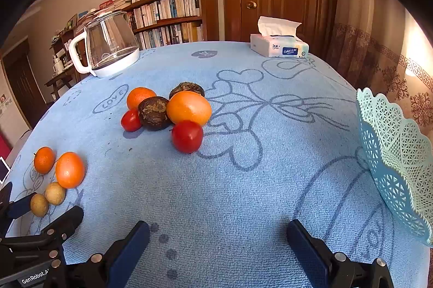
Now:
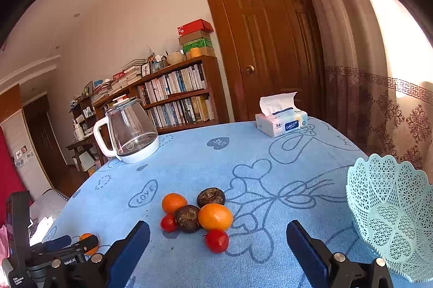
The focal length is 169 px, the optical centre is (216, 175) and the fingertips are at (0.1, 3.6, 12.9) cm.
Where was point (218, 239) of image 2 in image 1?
[189, 132]
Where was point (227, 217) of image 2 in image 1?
[204, 108]
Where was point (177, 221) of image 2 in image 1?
[140, 114]
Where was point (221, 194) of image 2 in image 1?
[200, 89]
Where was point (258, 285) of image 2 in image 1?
[240, 202]
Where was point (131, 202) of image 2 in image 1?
[96, 109]
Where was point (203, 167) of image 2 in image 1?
[184, 70]
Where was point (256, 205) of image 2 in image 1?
[242, 105]
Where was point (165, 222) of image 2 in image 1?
[127, 119]
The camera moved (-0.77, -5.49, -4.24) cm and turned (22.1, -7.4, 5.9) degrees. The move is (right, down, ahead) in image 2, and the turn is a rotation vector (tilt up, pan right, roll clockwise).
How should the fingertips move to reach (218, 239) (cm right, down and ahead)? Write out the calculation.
Match in image 1: (189, 132)
Lens distortion: too large to triangulate
Depth by eye ~ 18.3 cm
Right of the camera ~ 0.2 cm
Down from the camera ~ 7.4 cm
From the fingertips = (right, down, depth) - fingertips = (0.2, 7.4, 18.3) - (0.1, 3.6, 12.9) = (0.1, 3.8, 5.4) cm
Between the fingers? no
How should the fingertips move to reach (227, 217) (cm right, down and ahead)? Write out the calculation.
Match in image 1: (204, 108)
Lens distortion: too large to triangulate
Depth by eye ~ 20.6 cm
Right of the camera ~ 1.3 cm
Down from the camera ~ 5.3 cm
From the fingertips = (right, down, depth) - fingertips = (1.3, 5.3, 20.6) - (0.1, 3.6, 12.9) = (1.2, 1.7, 7.7) cm
Between the fingers? no
